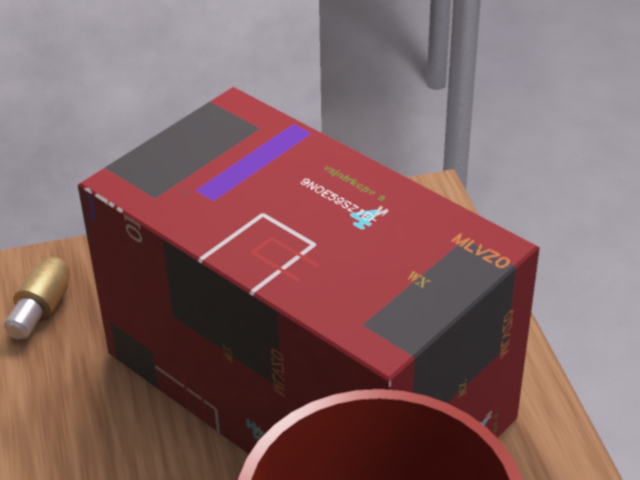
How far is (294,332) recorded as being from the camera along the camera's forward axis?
0.367 meters

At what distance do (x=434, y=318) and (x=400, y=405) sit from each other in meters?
0.039

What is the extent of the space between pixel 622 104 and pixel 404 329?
1508 millimetres

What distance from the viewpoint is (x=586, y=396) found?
1401 mm

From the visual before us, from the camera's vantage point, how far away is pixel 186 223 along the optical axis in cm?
39.5

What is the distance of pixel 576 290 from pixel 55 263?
1119mm

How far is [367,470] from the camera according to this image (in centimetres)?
35.0

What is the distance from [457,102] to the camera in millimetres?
1382

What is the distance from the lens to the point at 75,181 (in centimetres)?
83.7

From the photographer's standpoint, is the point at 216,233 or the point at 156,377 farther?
the point at 156,377

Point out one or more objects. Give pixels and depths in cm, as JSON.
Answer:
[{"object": "box", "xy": [299, 275], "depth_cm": 37.7}]

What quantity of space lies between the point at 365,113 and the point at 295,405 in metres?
1.424

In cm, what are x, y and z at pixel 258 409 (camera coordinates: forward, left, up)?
(40.7, 1.9, -5.3)

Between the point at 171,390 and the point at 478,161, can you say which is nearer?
the point at 171,390

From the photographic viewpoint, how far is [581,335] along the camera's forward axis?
146.9cm

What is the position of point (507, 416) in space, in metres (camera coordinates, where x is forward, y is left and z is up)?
(0.429, -0.062, -0.059)

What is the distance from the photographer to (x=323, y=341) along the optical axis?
35.9 centimetres

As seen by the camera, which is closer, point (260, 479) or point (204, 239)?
point (260, 479)
